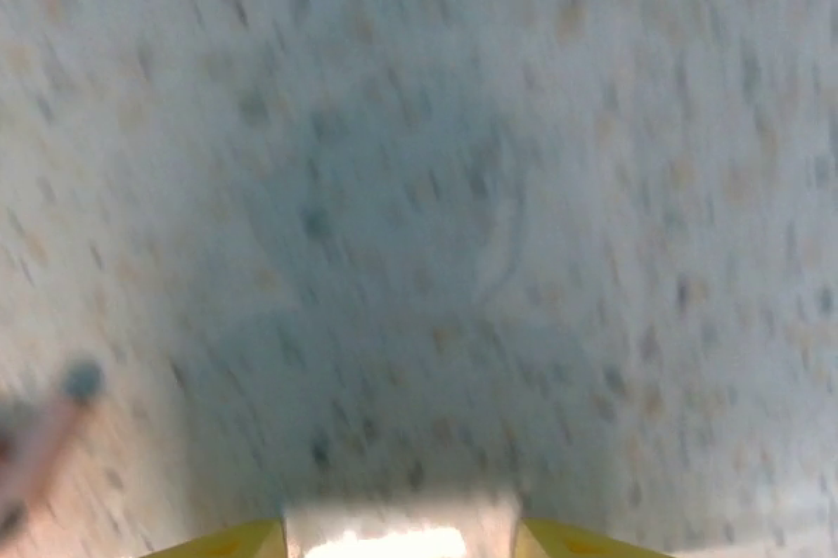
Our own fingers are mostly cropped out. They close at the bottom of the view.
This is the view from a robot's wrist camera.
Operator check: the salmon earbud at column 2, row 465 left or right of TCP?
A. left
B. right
A
